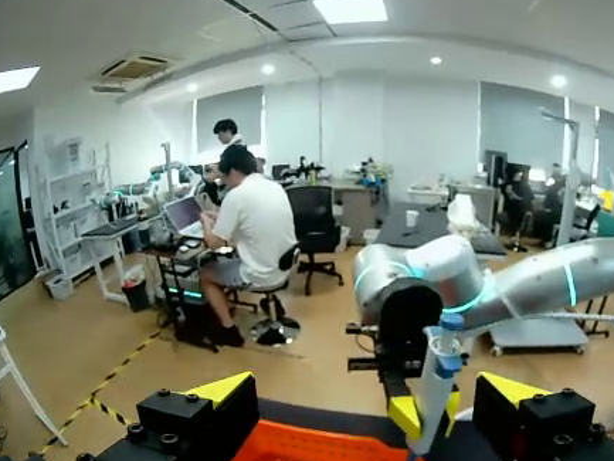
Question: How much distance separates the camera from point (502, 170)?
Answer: The depth is 3.952 m.

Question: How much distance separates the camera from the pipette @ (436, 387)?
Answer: The depth is 0.192 m.

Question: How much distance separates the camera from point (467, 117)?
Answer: The depth is 4.163 m.

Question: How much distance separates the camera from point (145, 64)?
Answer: The depth is 2.883 m.

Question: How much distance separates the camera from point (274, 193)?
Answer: The depth is 1.762 m.

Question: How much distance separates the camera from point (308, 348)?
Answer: The depth is 1.900 m.

